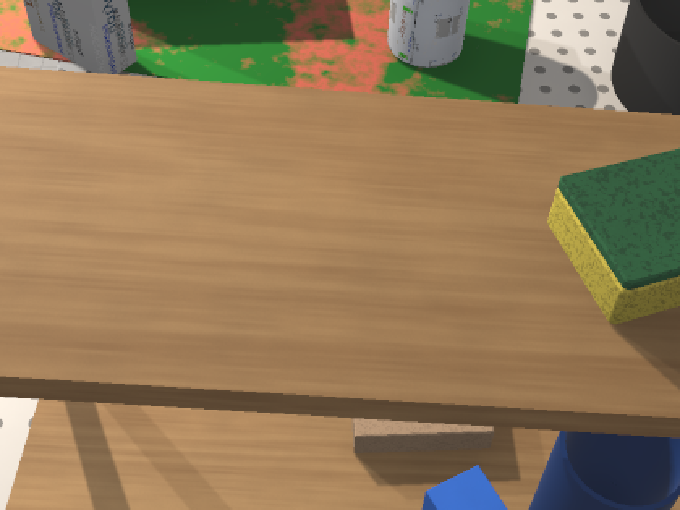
the spot at (622, 476) camera distance = 59.2 cm
the spot at (484, 470) distance to camera = 63.3 cm
d(the spot at (471, 91), the spot at (259, 276)) = 51.2 cm
dist the spot at (622, 476) to the spot at (656, 344) = 21.1 cm
